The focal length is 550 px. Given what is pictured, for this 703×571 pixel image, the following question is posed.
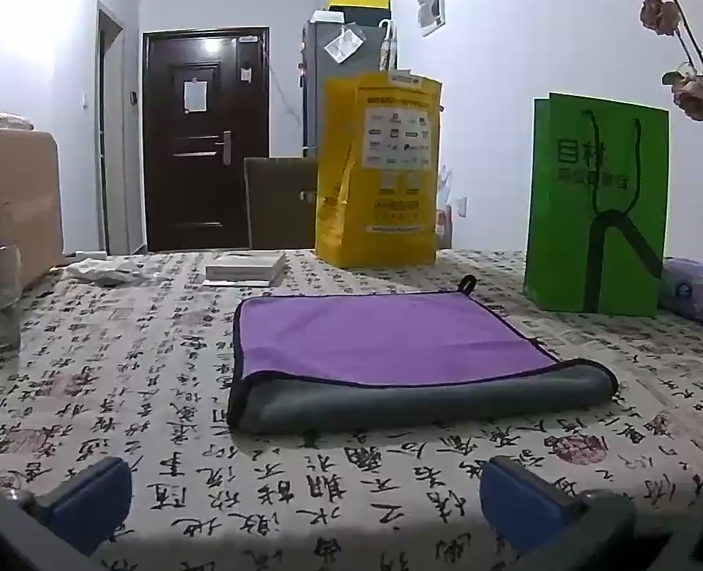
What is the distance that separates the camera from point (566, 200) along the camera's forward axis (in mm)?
629

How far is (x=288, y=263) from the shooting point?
0.881m

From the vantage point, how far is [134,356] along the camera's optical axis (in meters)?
0.467

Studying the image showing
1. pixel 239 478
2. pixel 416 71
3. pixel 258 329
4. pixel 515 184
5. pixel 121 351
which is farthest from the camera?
pixel 416 71

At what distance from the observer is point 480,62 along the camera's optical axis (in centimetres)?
200.9

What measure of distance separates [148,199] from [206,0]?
1975mm

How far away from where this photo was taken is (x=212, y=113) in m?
4.725

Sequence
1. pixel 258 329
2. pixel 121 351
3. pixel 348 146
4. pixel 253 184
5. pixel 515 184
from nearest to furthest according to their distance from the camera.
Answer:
pixel 121 351 < pixel 258 329 < pixel 348 146 < pixel 253 184 < pixel 515 184

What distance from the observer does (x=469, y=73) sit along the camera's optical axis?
2.144 meters

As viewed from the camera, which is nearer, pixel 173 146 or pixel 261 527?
pixel 261 527

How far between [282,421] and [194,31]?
16.611 ft

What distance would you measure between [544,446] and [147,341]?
370 millimetres

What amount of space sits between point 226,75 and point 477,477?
16.347ft

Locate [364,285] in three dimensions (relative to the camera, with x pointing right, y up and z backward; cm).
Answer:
(1.8, 0.0, -75.3)

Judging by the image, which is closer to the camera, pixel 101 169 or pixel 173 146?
pixel 101 169

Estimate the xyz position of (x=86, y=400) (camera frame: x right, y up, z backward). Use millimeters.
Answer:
(-199, -85, -372)

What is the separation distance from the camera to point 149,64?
14.986ft

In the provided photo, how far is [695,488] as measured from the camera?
28.4cm

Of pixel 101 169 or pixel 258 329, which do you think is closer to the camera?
pixel 258 329

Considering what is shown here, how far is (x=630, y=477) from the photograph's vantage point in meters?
0.291

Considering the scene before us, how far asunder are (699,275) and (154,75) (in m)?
4.975

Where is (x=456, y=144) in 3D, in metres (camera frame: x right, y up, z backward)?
(0.468, 0.625, -2.342)

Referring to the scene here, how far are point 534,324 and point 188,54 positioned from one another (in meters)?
4.871
